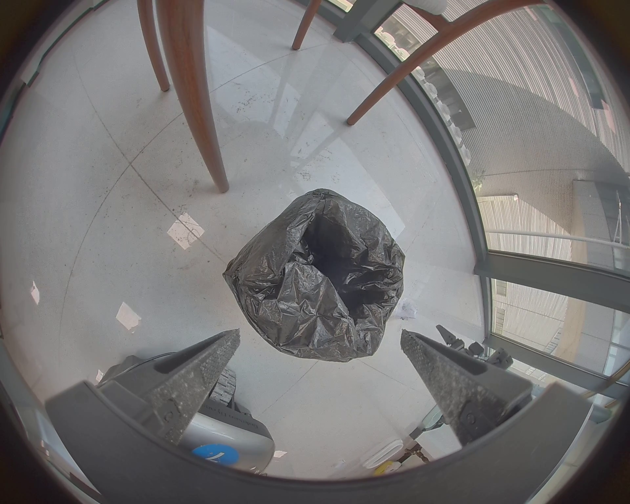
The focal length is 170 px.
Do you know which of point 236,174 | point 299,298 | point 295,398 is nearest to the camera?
point 299,298

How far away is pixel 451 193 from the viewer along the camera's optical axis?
0.670 metres

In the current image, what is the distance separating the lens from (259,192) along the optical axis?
394 mm

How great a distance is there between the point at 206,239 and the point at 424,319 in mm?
929

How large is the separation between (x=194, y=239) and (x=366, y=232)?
14.82 inches

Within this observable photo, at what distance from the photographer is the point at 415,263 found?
0.623 meters

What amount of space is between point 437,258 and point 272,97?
0.882 meters

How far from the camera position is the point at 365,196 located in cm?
50.9

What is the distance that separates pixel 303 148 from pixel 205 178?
26.2 centimetres

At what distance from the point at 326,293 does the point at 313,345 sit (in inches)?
2.43

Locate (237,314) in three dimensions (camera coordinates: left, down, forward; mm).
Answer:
(202, 164, 411)

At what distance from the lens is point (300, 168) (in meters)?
0.422

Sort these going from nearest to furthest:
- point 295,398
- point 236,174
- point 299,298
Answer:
point 299,298 < point 236,174 < point 295,398

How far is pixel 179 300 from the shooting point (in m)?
0.349

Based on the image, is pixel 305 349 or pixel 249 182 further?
pixel 249 182

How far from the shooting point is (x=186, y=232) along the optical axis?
343 mm

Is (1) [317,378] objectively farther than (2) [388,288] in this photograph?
Yes

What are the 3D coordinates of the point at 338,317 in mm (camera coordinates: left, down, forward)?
(-27, 72, 180)

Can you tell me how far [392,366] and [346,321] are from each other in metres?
0.770

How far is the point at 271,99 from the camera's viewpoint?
0.364 m

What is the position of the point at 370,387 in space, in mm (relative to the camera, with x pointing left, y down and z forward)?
(-267, 637, 649)

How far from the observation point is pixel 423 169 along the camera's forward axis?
1.923ft
